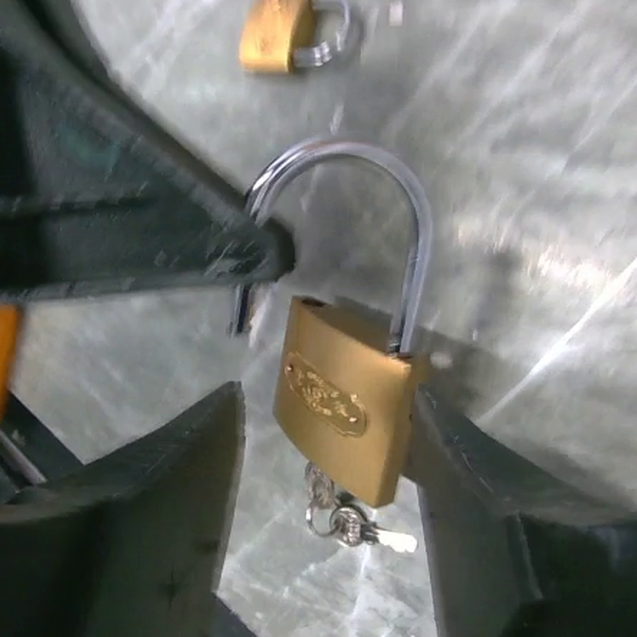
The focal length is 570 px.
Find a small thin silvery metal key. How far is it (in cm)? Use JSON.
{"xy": [355, 529], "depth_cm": 20.9}
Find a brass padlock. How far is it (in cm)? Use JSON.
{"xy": [278, 32], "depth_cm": 24.7}
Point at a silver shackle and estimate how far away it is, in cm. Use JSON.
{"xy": [319, 148], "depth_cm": 14.9}
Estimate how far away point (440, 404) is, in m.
0.12
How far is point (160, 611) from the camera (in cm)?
8.3
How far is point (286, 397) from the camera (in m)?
0.20
